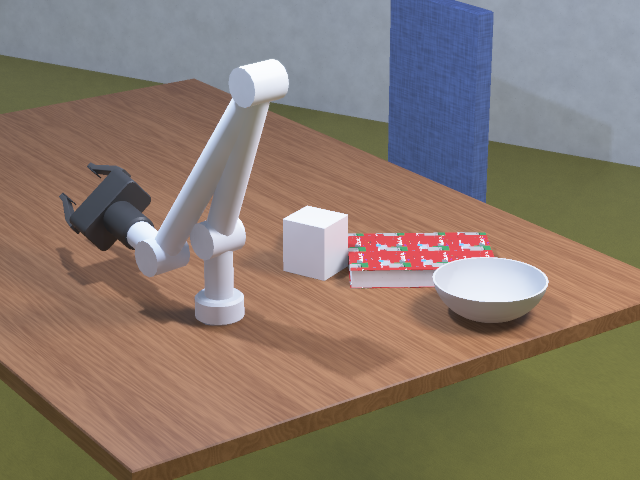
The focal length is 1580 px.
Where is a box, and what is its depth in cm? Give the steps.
Position in the image: (315, 243)
Edge pixels: (315, 208), (315, 278)
Size in the image = 278 - 208 = 70 px
Physical size ≈ 10.8 cm
Depth = focal length × physical size / size in the image = 1580 × 10.8 / 70 = 243.8 cm
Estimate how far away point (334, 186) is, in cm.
275.6
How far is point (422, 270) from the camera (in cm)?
233.4
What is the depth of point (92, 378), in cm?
206.4
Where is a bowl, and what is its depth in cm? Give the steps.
Position in the image: (490, 286)
Edge pixels: (436, 290), (545, 290)
Size in the image = 545 - 436 = 109 px
Physical size ≈ 16.2 cm
Depth = focal length × physical size / size in the image = 1580 × 16.2 / 109 = 234.8 cm
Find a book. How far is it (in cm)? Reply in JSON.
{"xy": [408, 257], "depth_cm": 237.6}
